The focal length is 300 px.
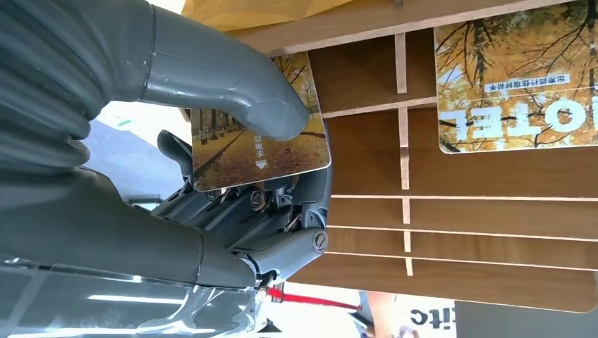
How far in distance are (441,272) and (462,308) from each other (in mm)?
132

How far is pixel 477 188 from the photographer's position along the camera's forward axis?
0.501ft

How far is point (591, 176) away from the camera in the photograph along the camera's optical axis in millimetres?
138

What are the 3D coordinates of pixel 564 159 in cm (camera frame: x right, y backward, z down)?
(12.9, -14.5, -0.7)

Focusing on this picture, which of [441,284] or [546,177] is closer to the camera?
[546,177]

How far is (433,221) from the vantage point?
0.570 ft

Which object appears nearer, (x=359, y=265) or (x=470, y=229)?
(x=470, y=229)

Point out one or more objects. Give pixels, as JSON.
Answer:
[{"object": "room key", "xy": [257, 137]}]

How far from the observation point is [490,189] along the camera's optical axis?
0.494 feet

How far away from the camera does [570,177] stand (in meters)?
0.141

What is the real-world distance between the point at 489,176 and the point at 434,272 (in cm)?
8.6

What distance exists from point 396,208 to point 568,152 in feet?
0.285

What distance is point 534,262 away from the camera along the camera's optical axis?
0.559ft

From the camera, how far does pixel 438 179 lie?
16.1 cm

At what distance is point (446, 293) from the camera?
20.2cm

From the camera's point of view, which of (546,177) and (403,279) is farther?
(403,279)

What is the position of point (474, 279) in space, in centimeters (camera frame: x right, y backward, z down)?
(11.5, -19.7, 7.0)

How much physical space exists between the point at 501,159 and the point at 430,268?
9.2 centimetres
